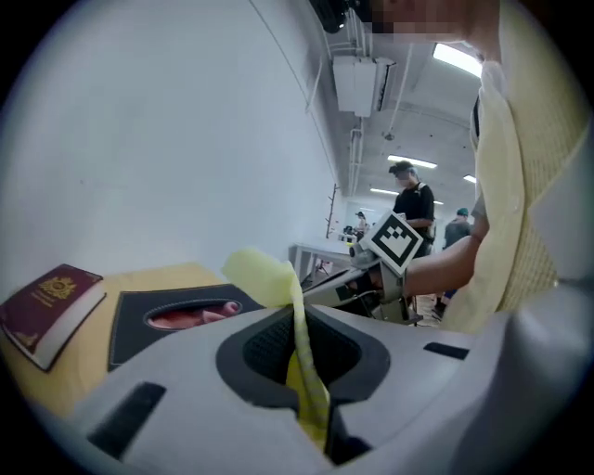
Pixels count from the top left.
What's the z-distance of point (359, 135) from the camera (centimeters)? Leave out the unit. 231.8
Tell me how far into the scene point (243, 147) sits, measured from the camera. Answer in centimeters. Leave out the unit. 58.0
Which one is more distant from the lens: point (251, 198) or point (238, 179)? point (251, 198)
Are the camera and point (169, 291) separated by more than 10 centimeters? Yes
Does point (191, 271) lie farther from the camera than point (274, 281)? Yes
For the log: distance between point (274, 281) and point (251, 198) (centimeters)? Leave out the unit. 68.8
